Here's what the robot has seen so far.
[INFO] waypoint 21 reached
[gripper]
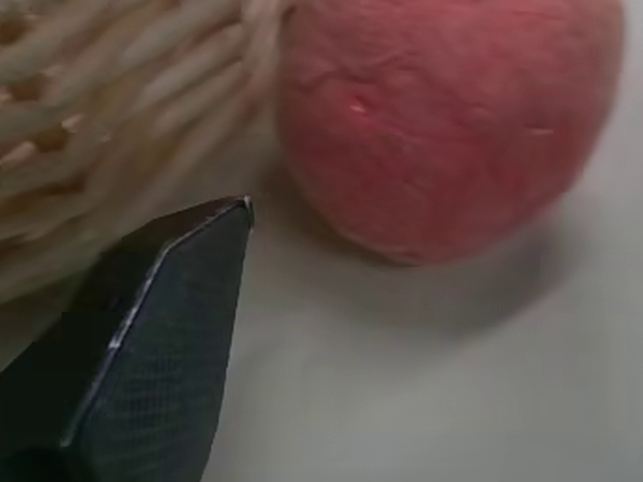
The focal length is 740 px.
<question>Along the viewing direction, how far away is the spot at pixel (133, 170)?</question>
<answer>about 13.0 centimeters</answer>
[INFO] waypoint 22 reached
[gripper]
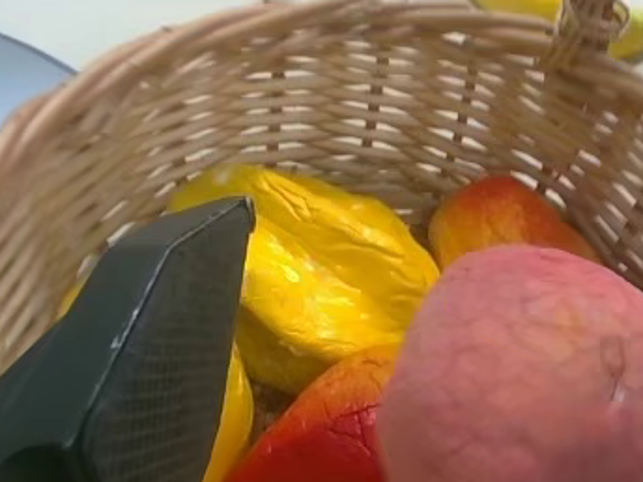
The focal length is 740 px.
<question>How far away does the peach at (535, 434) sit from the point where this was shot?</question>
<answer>about 12.6 centimeters</answer>
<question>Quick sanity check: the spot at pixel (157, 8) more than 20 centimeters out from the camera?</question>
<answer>yes</answer>
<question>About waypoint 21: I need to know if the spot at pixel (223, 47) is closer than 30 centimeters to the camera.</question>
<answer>yes</answer>
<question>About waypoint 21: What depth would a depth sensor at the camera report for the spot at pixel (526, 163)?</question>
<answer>about 11.9 centimeters</answer>
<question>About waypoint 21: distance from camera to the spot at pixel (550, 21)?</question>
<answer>about 11.1 centimeters</answer>
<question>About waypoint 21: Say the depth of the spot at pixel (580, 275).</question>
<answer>about 14.7 centimeters</answer>
